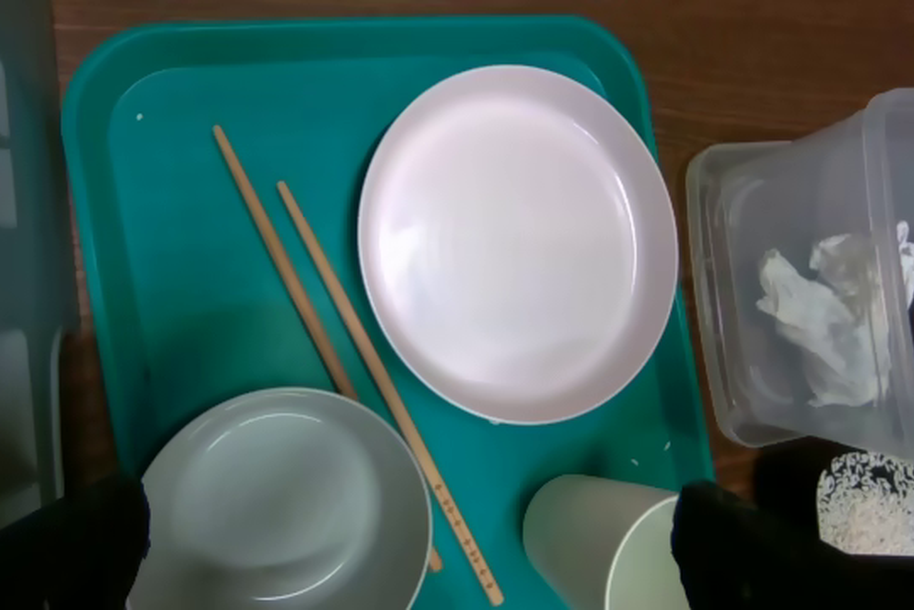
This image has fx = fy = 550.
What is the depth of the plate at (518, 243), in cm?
28.6
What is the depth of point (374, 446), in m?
0.252
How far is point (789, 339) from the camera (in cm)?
34.6
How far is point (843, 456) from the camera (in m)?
0.372
